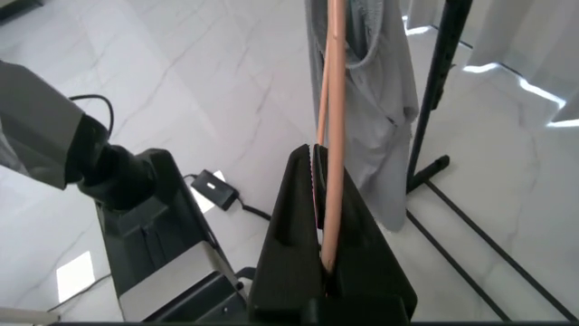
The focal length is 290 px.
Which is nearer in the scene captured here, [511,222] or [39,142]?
[39,142]

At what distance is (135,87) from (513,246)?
74.74 inches

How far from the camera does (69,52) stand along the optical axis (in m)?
2.048

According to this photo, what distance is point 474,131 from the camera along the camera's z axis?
1.128m

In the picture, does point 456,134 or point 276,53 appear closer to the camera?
point 456,134

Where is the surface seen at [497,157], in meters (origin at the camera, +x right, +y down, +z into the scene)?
(0.763, -0.019, 1.056)

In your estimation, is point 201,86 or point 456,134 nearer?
point 456,134

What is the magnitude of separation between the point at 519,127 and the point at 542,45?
284mm

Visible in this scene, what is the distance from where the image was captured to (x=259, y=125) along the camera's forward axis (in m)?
1.355

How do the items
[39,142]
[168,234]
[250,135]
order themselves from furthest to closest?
[250,135], [168,234], [39,142]

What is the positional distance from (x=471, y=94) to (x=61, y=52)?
2577 mm

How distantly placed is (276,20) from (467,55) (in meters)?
1.038

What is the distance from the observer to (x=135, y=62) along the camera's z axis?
180.9cm

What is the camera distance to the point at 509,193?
987 mm

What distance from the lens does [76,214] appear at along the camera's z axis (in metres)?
1.323

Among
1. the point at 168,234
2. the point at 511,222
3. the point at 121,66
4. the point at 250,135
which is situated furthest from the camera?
the point at 121,66

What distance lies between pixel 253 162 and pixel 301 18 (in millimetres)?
969

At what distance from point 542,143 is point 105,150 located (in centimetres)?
132.6

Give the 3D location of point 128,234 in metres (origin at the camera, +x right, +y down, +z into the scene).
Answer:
(-0.235, 0.108, 0.432)

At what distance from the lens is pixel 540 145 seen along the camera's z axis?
103.6 centimetres

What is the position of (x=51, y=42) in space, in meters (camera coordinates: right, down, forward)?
(-1.772, -0.900, 2.176)

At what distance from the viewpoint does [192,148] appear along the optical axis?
4.499ft

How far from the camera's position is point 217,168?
4.223 ft
